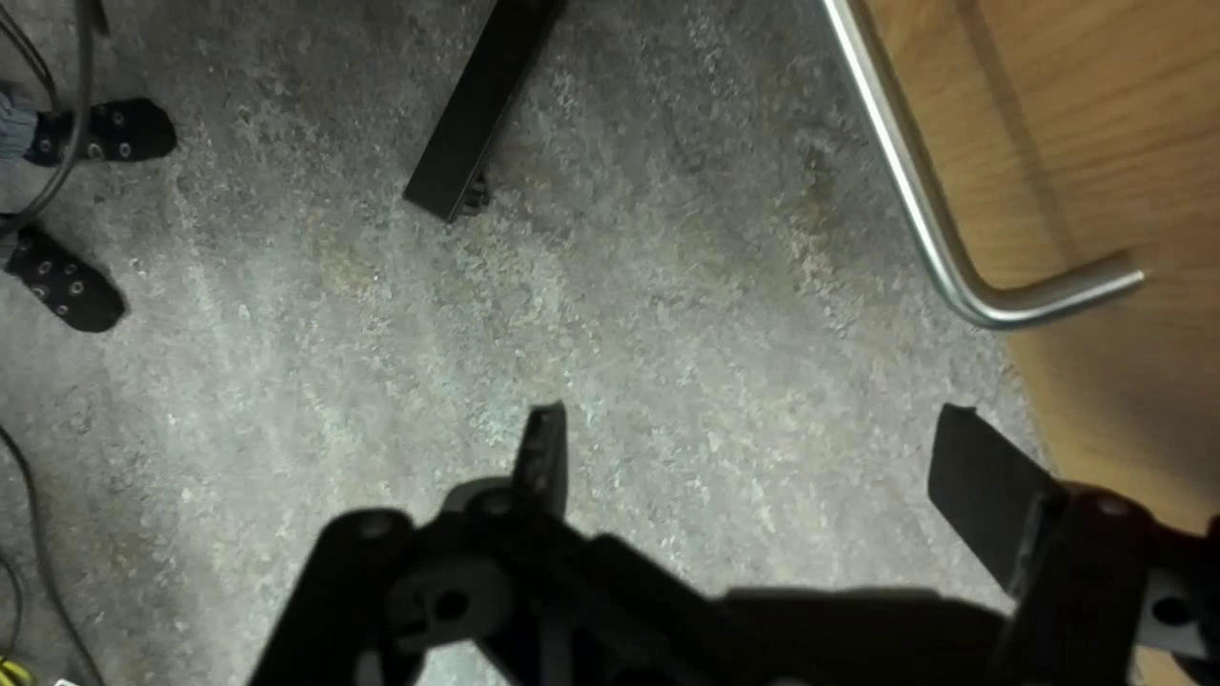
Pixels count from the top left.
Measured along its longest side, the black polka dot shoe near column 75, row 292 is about 17 centimeters.
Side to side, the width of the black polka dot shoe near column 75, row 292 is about 8 centimeters.
